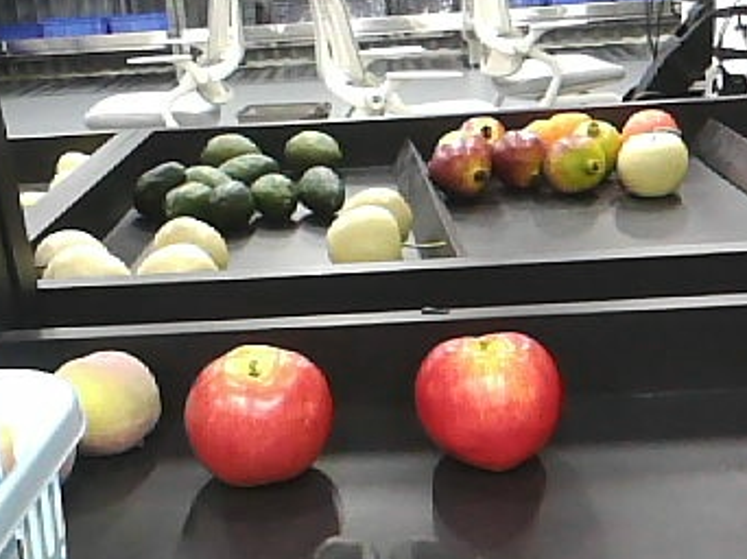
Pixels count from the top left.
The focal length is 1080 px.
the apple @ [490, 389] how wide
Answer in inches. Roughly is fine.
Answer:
Roughly 4 inches.
